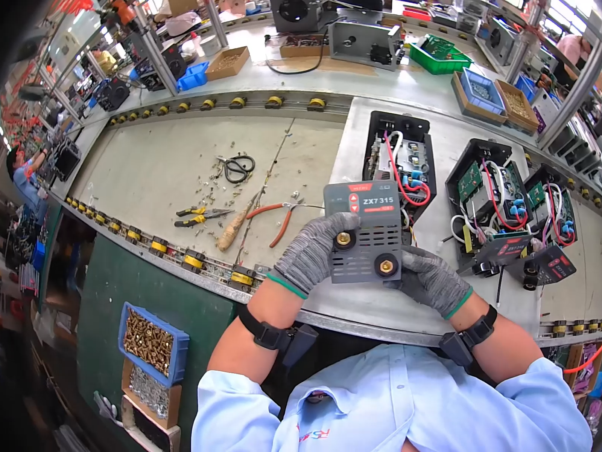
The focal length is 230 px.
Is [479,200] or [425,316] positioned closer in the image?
[479,200]

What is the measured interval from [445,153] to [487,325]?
43.8 cm

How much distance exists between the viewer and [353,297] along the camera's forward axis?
15.93 inches

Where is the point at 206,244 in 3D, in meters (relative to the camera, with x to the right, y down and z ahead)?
(-0.254, 0.048, 0.584)

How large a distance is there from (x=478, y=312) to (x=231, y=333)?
384 millimetres

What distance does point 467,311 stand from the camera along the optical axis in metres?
0.272

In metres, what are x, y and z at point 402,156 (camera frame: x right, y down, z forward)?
(0.173, -0.121, 0.358)

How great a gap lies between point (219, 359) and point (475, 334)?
0.395 meters

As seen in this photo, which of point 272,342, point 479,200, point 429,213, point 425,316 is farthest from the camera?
point 429,213

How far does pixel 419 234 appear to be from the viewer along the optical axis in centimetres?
43.3

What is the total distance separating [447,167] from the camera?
48.3 centimetres

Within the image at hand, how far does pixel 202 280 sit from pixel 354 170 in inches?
16.86

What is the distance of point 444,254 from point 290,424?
0.419m

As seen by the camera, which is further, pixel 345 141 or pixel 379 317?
pixel 345 141

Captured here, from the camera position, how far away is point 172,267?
48.4cm

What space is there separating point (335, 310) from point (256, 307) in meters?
0.163

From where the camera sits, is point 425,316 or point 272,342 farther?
point 425,316

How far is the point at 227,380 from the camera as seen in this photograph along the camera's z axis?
0.870 feet

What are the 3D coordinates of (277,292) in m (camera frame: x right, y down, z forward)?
(-0.034, 0.090, 0.309)

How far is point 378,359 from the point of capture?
370mm

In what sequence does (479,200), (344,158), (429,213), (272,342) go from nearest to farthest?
(272,342), (479,200), (429,213), (344,158)

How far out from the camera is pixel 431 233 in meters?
0.429

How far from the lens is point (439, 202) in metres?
0.446
